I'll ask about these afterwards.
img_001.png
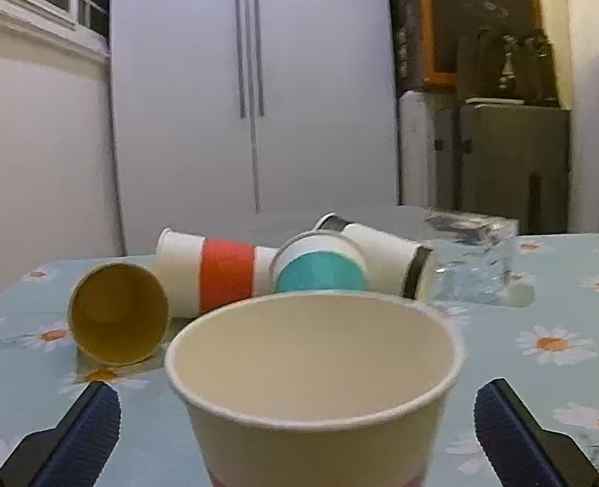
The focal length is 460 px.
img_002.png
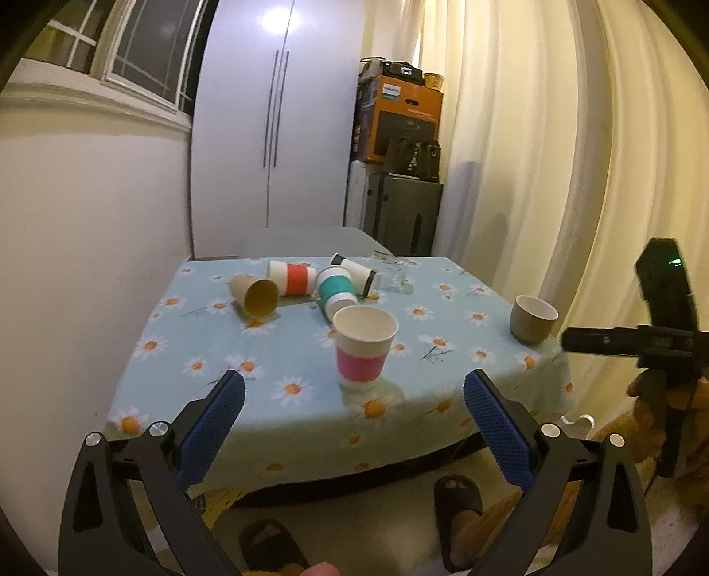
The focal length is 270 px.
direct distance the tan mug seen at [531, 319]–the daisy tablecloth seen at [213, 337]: 549 millimetres
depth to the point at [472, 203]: 1161 millimetres
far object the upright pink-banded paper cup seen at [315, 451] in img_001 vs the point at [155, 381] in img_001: The point at [155, 381] in img_001
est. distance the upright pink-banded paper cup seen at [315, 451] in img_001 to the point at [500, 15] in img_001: 1502 millimetres
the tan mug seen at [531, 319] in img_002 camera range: 428 millimetres
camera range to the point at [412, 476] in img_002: 594 millimetres
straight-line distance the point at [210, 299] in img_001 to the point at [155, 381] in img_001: 85 millimetres
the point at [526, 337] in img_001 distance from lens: 296 millimetres
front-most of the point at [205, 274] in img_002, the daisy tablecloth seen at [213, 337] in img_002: The daisy tablecloth seen at [213, 337] in img_002
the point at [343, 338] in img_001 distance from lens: 141 millimetres
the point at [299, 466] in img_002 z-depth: 311 millimetres
